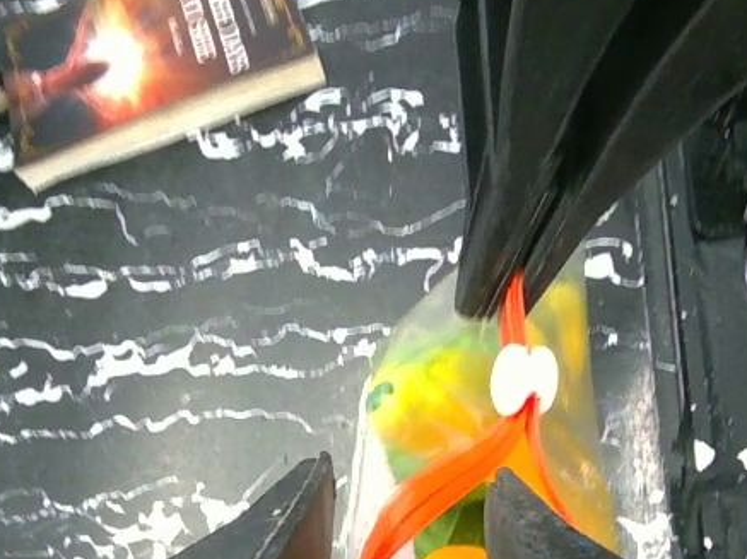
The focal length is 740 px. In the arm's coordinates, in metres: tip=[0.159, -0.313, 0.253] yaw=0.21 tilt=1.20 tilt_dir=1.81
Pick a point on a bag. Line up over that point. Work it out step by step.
Bag: pixel (457, 392)
Going straight down, the gripper lands at: (407, 489)
Error right in the image ≈ 0.011 m
Error up in the image ≈ 0.027 m
Image right, in the arm's axes = (cos(yaw), sin(yaw)) = (cos(0.21), sin(0.21)) = (0.978, 0.208)
Image up, in the arm's axes = (-sin(yaw), cos(yaw)) = (-0.208, 0.978)
Move = error right × image right + error up × image up = 0.011 × (0.978, 0.208) + 0.027 × (-0.208, 0.978) = (0.005, 0.029) m
Goal = tip + move = (0.159, -0.313) + (0.005, 0.029) = (0.164, -0.284) m
Length of the move = √(0.005² + 0.029²) = 0.029 m
Lined up before the move (within 0.02 m)? 0.029 ≥ 0.02, so no
